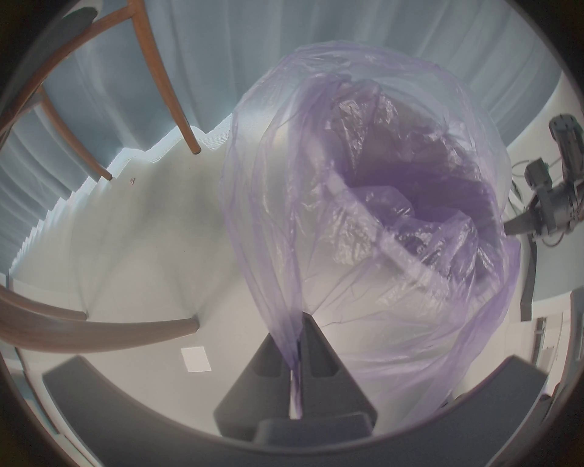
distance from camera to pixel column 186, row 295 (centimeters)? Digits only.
25.6
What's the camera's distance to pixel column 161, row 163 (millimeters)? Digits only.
348
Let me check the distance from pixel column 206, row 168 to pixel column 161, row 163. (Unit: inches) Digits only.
6.3
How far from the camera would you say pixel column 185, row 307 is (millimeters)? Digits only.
248
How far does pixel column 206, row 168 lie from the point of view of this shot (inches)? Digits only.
13.9
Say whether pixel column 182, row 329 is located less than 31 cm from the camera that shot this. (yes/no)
Yes
